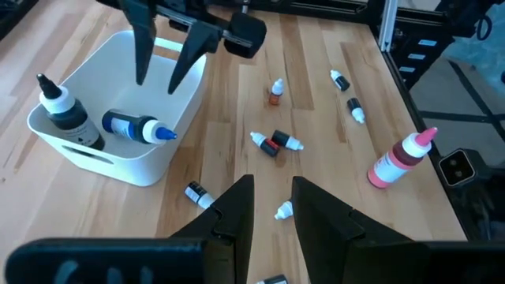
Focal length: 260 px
[request] How much farther forward along the tool axis is the food coloring bottles at (275, 142) than the fingertips in m?
[reply] 0.274 m
[request] Would the tool's pointing direction hit within 0.032 m of the food coloring bottles at (275, 142)?
[reply] No
